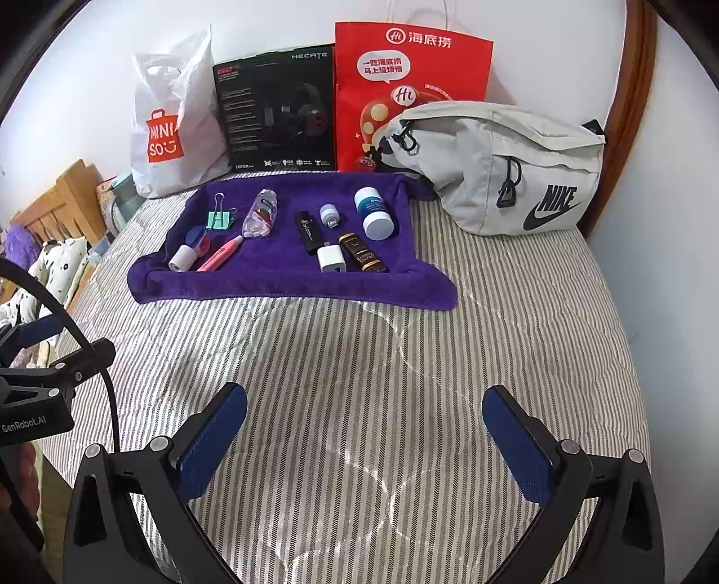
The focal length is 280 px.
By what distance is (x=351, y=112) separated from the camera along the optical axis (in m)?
0.348

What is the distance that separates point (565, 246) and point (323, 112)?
456 millimetres

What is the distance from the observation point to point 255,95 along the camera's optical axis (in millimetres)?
332

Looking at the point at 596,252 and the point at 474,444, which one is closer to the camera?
the point at 474,444

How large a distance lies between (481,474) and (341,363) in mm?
165

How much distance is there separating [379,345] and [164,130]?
0.491 metres

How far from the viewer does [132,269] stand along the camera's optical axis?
0.836 feet

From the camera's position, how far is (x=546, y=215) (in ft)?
1.065

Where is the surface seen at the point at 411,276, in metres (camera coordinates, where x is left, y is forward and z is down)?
(-0.044, 0.262, -0.027)

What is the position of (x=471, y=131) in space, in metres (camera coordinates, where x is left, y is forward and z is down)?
(-0.122, 0.254, -0.199)

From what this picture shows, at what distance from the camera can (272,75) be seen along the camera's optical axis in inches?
11.98

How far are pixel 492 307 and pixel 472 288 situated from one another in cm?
3.3

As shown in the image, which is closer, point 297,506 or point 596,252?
point 297,506

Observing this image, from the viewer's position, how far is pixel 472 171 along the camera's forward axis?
28.7 cm

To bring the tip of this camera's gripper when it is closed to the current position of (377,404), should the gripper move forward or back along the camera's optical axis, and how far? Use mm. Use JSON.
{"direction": "forward", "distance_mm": 99}

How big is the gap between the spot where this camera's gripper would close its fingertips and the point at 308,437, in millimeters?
120

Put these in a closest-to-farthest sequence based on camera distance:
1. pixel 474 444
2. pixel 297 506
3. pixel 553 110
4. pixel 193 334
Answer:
pixel 297 506 < pixel 474 444 < pixel 193 334 < pixel 553 110

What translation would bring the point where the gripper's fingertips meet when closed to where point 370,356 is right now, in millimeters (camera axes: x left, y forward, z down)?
(-4, 128, 11)

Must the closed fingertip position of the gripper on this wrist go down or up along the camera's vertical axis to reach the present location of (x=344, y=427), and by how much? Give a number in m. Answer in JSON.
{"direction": "down", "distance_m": 0.066}

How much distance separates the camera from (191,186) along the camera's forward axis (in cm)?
43.1

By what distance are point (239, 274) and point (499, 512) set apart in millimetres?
339

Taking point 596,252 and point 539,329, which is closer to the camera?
point 539,329

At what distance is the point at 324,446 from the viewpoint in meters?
0.205

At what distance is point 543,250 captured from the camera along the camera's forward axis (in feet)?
1.161

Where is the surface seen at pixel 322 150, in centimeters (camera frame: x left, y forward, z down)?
(7.4, 42.3, -26.8)

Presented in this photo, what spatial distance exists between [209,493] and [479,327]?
311mm

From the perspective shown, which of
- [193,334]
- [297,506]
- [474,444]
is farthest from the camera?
[193,334]
